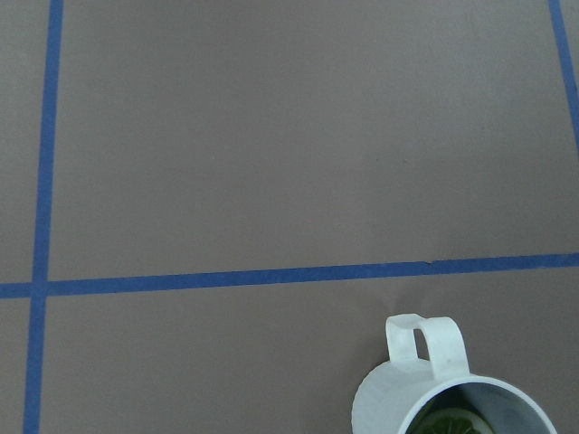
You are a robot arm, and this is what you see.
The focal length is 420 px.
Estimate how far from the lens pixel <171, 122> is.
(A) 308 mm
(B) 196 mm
A
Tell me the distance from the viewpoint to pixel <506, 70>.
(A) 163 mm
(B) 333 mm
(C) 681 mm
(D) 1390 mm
B
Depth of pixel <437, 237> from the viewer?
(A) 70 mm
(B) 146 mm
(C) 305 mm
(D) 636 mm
C
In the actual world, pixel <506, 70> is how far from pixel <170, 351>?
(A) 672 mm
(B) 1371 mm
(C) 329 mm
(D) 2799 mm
C
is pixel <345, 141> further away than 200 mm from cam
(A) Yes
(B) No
A
